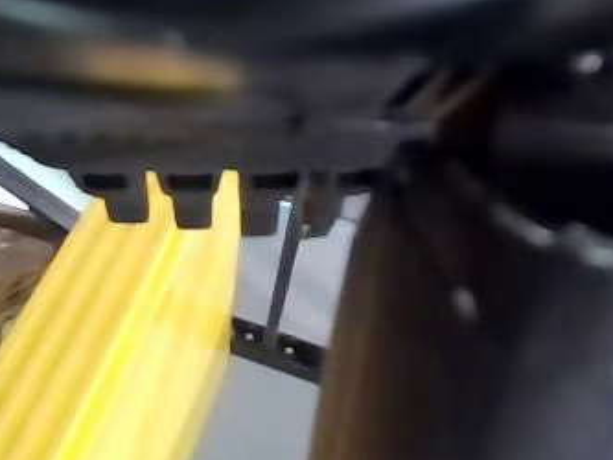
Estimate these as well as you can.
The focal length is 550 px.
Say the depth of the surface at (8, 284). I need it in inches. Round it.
16 in.
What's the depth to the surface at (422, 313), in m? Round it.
0.05 m.
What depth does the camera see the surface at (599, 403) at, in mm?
47 mm.
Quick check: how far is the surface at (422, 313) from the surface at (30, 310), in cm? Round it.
20 cm.
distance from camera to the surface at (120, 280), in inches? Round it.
9 in.
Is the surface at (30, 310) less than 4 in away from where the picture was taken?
Nope.
